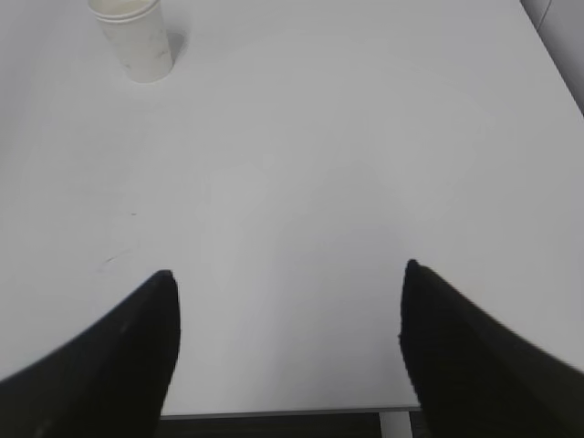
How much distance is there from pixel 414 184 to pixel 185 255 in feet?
0.696

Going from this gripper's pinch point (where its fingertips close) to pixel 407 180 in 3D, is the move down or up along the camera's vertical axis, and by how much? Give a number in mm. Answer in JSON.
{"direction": "up", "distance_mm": 46}

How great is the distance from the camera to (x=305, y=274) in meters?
0.362

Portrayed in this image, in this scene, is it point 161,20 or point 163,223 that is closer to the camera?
point 163,223

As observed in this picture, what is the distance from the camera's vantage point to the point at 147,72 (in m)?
0.491

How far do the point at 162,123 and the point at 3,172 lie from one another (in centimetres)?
15.6

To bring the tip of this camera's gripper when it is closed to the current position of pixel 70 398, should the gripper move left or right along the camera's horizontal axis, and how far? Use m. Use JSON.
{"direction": "left", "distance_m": 0.032}

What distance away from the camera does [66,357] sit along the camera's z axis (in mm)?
79

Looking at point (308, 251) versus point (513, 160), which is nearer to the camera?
point (308, 251)

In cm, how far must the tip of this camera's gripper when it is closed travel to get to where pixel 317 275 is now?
24.3

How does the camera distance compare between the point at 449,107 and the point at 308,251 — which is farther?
the point at 449,107

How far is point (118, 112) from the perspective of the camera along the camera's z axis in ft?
1.558

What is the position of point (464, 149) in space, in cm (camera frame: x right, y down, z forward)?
(16.4, -5.1, 43.1)

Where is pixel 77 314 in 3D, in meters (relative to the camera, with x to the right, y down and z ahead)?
(-0.168, 0.087, 0.349)

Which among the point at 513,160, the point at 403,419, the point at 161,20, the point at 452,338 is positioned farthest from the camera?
the point at 161,20

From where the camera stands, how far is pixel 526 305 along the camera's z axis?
1.120ft

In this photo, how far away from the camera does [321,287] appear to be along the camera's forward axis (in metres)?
0.355

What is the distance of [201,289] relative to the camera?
0.358m

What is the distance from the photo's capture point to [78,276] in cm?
36.8

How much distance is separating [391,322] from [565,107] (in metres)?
0.299

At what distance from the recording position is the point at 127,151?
0.443 meters

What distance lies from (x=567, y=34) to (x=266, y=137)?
0.371m

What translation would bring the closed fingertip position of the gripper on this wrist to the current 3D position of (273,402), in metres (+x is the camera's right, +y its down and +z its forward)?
(-0.013, 0.112, 0.188)

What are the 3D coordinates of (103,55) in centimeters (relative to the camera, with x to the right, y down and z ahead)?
(-22.4, -17.3, 53.0)

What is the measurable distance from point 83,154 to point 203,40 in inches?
7.99

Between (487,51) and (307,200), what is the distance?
0.287 meters

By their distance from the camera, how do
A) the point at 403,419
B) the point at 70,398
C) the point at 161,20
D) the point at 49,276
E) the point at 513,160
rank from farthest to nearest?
1. the point at 161,20
2. the point at 513,160
3. the point at 49,276
4. the point at 403,419
5. the point at 70,398
